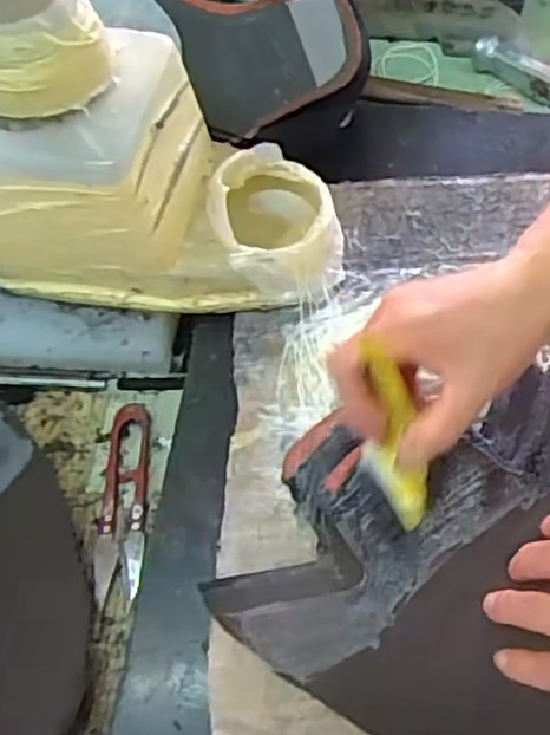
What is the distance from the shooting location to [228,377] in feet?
1.486

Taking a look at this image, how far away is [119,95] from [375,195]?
0.588ft

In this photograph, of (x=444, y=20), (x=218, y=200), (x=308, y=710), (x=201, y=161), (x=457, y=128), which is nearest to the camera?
(x=308, y=710)

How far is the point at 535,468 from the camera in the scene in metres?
0.385

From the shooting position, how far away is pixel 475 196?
484mm

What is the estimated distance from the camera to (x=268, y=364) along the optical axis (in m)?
0.447

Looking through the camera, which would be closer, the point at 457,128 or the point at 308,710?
the point at 308,710

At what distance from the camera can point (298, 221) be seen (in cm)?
46.3

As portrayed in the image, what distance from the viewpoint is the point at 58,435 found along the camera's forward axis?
48.7cm

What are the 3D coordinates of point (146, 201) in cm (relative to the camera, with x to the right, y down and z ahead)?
(-6.4, -8.7, 40.6)

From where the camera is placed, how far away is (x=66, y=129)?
0.385m

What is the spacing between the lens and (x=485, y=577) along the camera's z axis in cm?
36.4

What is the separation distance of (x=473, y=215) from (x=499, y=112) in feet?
0.359

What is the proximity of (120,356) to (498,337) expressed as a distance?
0.248 m

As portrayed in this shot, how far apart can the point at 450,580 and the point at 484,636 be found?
0.030 m

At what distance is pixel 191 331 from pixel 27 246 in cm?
10.4

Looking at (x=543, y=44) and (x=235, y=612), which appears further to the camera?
(x=543, y=44)

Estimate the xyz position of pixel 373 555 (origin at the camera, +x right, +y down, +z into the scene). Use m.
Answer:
(0.051, 0.094, 0.380)

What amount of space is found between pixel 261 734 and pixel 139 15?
1.350 feet

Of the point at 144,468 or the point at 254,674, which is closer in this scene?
the point at 254,674

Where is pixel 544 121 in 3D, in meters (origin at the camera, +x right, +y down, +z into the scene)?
(0.198, -0.181, 0.522)

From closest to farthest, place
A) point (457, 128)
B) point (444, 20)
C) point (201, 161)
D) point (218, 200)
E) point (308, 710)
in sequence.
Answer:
point (308, 710) < point (218, 200) < point (201, 161) < point (457, 128) < point (444, 20)

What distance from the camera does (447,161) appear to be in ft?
1.714
